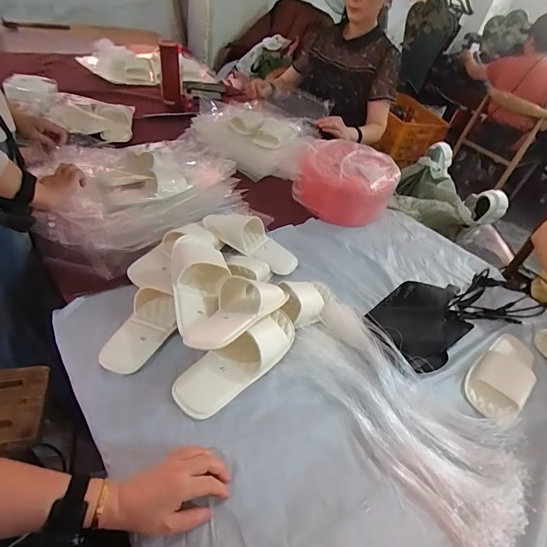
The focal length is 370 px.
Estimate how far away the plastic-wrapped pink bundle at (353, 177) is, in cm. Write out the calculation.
Edge pixels: (292, 181), (399, 181)
Physical span across the line of sight ≈ 31.6 cm
Apparent span = 399 - 292 = 107 px
Depth = focal length · physical span / apparent span = 370 · 31.6 / 107 = 109.3 cm
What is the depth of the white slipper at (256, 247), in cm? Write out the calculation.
Edge pixels: (207, 216), (295, 268)
Physical span across the line of sight ≈ 23.7 cm
Apparent span = √((295 - 207)² + (268 - 216)²) = 102 px
Depth = focal length · physical span / apparent span = 370 · 23.7 / 102 = 86.0 cm
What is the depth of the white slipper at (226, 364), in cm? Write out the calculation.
Edge pixels: (180, 408), (290, 319)
Physical span across the line of sight ≈ 24.3 cm
Apparent span = √((290 - 180)² + (408 - 319)²) = 141 px
Depth = focal length · physical span / apparent span = 370 · 24.3 / 141 = 63.8 cm
